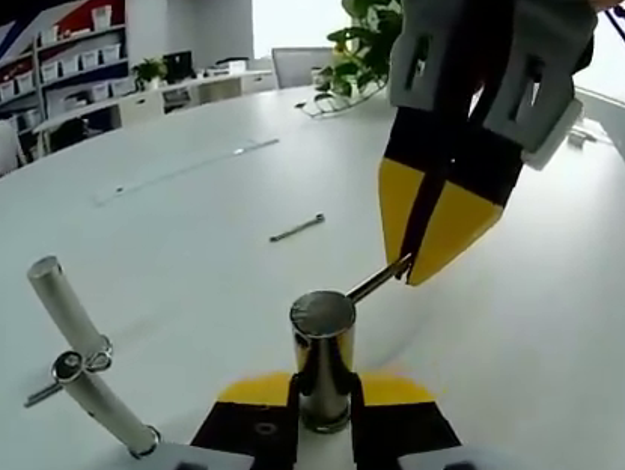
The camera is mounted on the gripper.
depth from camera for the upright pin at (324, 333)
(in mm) 89mm
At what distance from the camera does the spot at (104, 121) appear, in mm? 3505mm
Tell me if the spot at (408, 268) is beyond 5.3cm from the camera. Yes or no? Yes
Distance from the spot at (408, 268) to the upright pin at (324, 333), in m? 0.052m
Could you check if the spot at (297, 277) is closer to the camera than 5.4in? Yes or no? No
